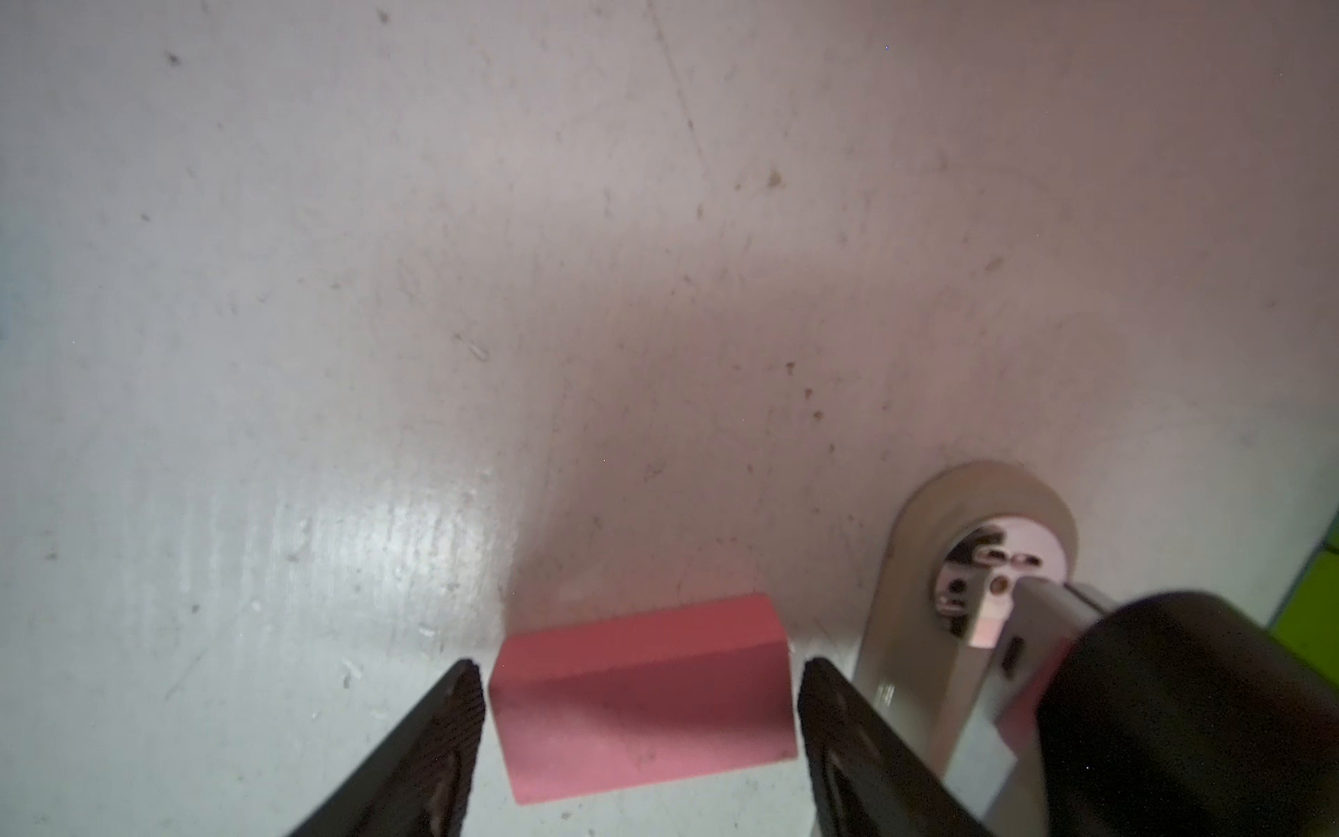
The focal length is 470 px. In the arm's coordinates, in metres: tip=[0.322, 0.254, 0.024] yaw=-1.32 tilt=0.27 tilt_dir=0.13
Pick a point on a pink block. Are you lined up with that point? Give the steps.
Pink block: pixel (642, 713)
Going straight down, the gripper lands at: (652, 685)
Error right in the picture ≈ -0.002 m
Error up in the picture ≈ -0.005 m
Picture right, in the arm's axes = (cos(yaw), sin(yaw)) = (cos(-1.32), sin(-1.32)) = (0.248, -0.969)
Picture up, in the arm's axes = (-sin(yaw), cos(yaw)) = (0.969, 0.248)
Move = error right * picture right + error up * picture up = -0.002 * (0.248, -0.969) + (-0.005) * (0.969, 0.248) = (-0.005, 0.001) m
Goal = tip + move = (0.322, 0.254) + (-0.005, 0.001) = (0.317, 0.255) m
Length of the move = sqrt((-0.005)^2 + 0.001^2) = 0.005 m
Lined up (within 0.02 m)? 0.005 < 0.02, so yes
